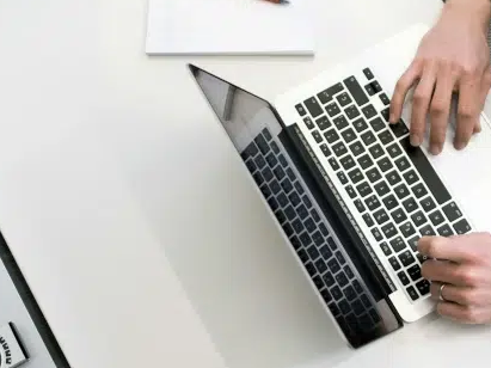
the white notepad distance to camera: 50 inches
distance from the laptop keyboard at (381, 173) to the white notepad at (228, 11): 11 inches
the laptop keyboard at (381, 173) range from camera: 47 inches
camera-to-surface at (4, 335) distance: 48 inches
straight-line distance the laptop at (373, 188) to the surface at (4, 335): 18 inches
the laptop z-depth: 46 inches
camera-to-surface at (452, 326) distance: 47 inches
